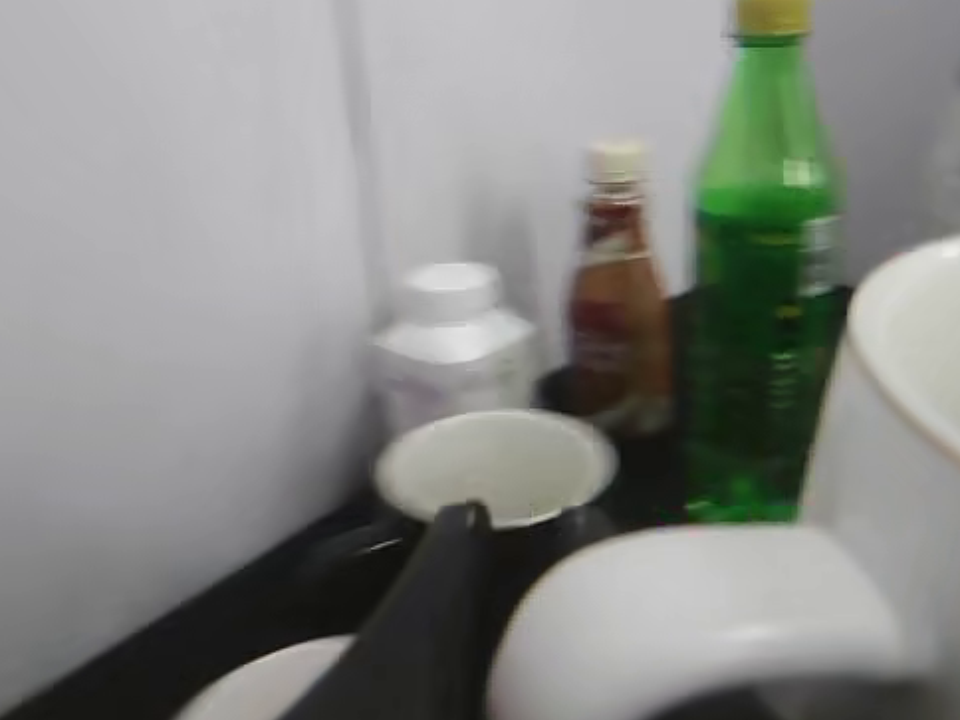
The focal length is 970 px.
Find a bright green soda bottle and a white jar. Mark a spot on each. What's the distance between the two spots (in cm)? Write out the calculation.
Bright green soda bottle: pixel (768, 199), depth: about 39.7 cm
White jar: pixel (455, 356), depth: about 42.3 cm
Gap across the image: about 14.4 cm
Depth gap = 42.3 - 39.7 = 2.6 cm
Straight-line distance = sqrt(gap across the image^2 + depth gap^2) = sqrt(14.4^2 + 2.6^2) = 14.6 cm
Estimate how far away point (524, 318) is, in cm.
59.3
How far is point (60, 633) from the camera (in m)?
0.38
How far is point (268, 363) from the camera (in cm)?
43.9
